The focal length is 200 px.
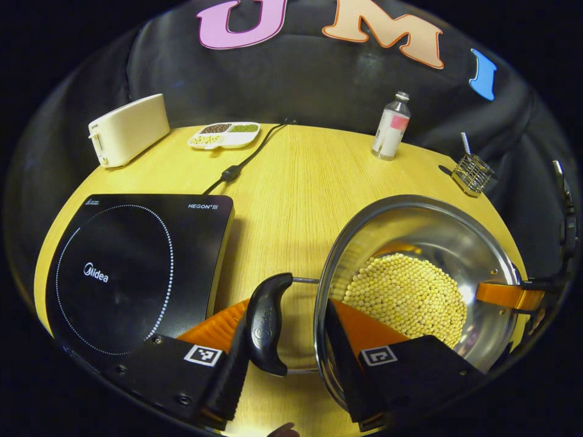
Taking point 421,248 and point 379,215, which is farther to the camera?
point 421,248

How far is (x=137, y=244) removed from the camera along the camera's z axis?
14.2 cm

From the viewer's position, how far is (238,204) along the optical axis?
0.846 ft

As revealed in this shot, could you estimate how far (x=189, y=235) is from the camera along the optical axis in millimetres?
157

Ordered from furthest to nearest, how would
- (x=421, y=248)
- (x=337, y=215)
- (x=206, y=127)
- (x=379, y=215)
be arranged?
(x=206, y=127) > (x=337, y=215) > (x=421, y=248) > (x=379, y=215)

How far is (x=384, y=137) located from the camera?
0.343m

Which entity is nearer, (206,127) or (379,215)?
(379,215)

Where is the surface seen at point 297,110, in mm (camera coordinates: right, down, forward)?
(15, -340, 464)

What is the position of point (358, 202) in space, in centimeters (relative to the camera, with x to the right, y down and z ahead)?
(9.9, -2.7, 27.5)

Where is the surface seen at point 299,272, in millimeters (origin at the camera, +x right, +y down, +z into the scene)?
(8, 63, 194)

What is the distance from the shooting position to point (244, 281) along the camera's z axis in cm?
18.3

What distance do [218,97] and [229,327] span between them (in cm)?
61.3

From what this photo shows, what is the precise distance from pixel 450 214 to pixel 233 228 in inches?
10.10

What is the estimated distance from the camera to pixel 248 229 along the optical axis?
23.0cm

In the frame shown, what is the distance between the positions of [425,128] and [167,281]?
69.3cm

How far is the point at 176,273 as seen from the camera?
13.1cm

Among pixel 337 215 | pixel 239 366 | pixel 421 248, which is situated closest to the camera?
pixel 239 366

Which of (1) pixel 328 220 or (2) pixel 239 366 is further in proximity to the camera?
(1) pixel 328 220

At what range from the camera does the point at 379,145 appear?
0.363 m

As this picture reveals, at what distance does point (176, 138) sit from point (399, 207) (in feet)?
1.811

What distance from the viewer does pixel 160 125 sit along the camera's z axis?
386 mm

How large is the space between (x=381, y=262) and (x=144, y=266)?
0.235 m

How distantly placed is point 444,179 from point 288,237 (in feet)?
1.398
